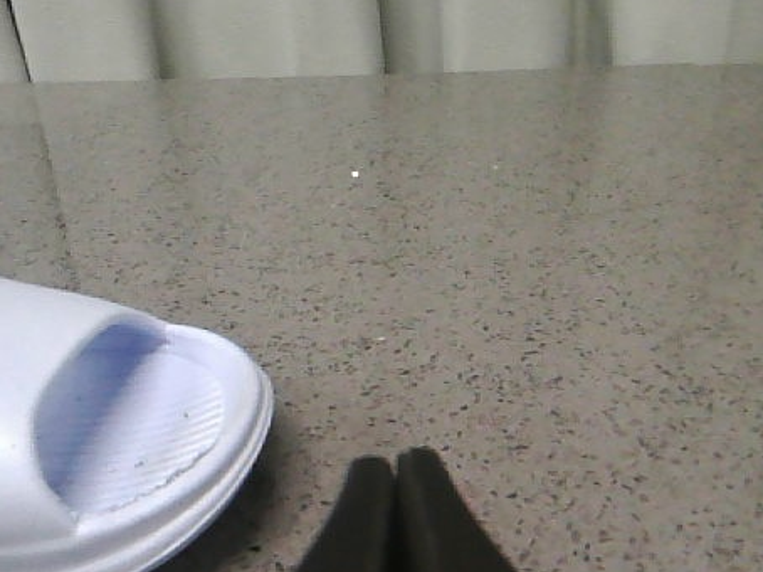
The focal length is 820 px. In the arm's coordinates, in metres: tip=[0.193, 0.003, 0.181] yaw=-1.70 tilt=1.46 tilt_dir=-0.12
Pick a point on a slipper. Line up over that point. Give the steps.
Slipper: at (51, 439)
Spot straight below the gripper: below the picture
Offset right in the picture ≈ -0.084 m
Offset up in the picture ≈ 0.070 m
Picture right, in the arm's axes = (cos(yaw), sin(yaw)) = (cos(-1.70), sin(-1.70)) = (-0.129, -0.992)
Picture up, in the arm's axes = (-sin(yaw), cos(yaw)) = (0.992, -0.129)
Move = offset right * picture right + offset up * picture up = -0.084 * (-0.129, -0.992) + 0.070 * (0.992, -0.129) = (0.080, 0.074) m
Target = tip + move = (0.193, 0.003) + (0.080, 0.074) = (0.273, 0.077) m
Distance to move = sqrt(0.080^2 + 0.074^2) = 0.109 m
Lined up already (within 0.02 m)? 0.109 >= 0.02, so no
